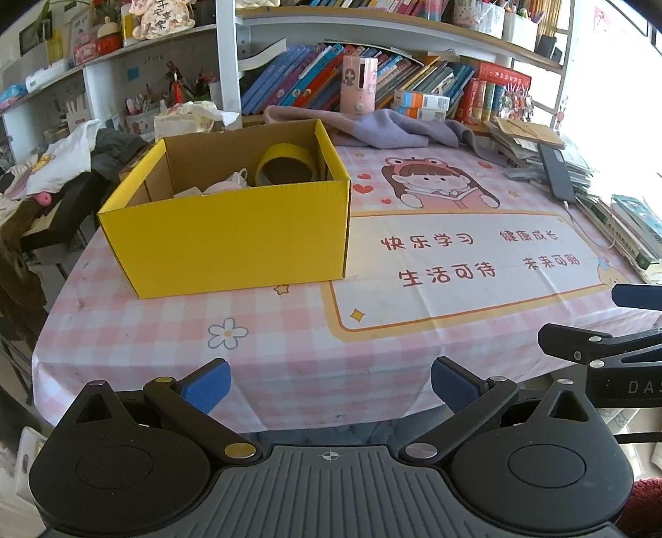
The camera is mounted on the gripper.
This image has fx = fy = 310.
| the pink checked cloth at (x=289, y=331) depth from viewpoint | 28.4 centimetres. |
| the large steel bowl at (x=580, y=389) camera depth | Not visible. |
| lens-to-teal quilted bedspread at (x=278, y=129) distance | Not in the image. |
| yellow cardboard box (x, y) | (x=232, y=244) |
